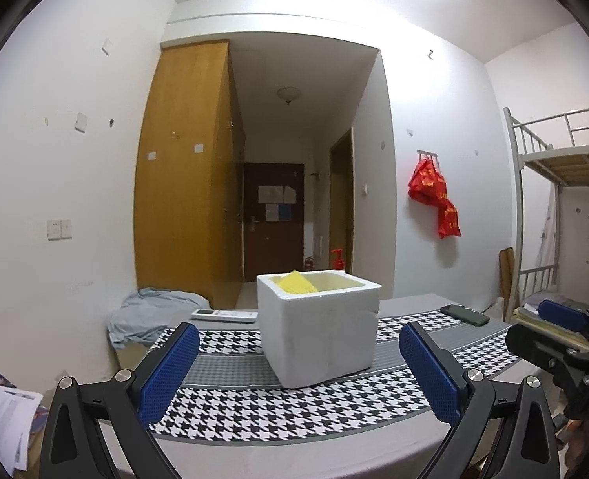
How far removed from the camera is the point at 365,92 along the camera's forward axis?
1.922 metres

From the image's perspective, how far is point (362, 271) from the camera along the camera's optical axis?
7.139ft

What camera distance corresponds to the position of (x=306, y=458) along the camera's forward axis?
0.194m

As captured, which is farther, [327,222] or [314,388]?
[327,222]

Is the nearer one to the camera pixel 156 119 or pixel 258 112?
pixel 156 119

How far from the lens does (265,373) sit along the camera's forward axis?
0.385m

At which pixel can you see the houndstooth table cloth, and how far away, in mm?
(258, 408), 289 mm

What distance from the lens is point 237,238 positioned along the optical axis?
334.3cm

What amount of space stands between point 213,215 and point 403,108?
1.660 meters

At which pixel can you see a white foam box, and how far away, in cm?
[318, 331], 34.3 cm

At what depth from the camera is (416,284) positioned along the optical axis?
5.379 feet

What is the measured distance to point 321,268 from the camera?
3623 mm

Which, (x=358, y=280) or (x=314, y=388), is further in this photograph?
(x=358, y=280)

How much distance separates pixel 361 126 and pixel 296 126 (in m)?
1.816

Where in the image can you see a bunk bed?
(557, 225)

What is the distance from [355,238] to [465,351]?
1989 mm

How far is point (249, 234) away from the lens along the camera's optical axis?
13.416ft

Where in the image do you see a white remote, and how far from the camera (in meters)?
(224, 315), 0.628 meters

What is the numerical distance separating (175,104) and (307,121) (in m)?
2.442

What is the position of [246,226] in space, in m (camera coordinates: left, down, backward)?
(0.823, -0.220, -4.077)

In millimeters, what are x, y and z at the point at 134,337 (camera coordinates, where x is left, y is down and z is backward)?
(841, 499, -986)
